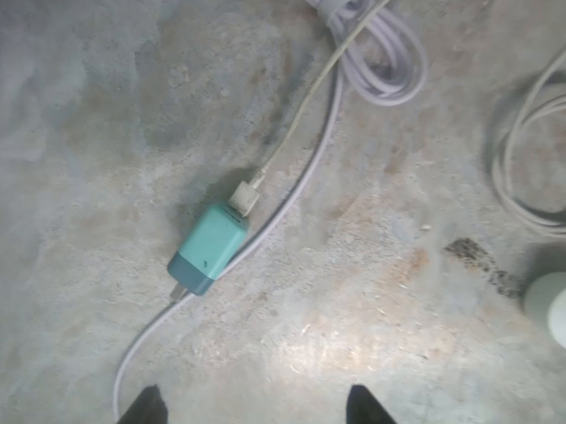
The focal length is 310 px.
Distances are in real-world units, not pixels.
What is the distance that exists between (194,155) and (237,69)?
5.9 cm

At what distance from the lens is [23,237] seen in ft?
0.70

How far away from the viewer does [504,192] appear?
20.3 centimetres

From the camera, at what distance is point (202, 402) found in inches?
9.04

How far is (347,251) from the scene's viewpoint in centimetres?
21.3

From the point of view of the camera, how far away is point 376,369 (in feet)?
0.73

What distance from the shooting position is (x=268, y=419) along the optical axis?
0.757 ft

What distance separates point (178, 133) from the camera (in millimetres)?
203

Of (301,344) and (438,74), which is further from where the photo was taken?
(301,344)

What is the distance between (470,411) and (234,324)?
176 millimetres

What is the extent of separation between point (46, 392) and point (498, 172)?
14.27 inches

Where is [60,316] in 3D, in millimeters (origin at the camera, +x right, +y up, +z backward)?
(-172, -76, -221)

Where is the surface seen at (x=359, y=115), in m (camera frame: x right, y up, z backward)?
(0.047, 0.056, -0.201)

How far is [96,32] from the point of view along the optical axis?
0.636 ft

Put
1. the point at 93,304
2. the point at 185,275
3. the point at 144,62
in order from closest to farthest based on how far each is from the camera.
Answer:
the point at 185,275 < the point at 144,62 < the point at 93,304

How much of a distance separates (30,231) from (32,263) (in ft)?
0.08

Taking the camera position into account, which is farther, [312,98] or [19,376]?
[19,376]

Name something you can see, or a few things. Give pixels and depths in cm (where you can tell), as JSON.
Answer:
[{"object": "teal adapter", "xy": [209, 257], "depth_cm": 17.0}, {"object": "coiled purple cable", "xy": [365, 36]}]
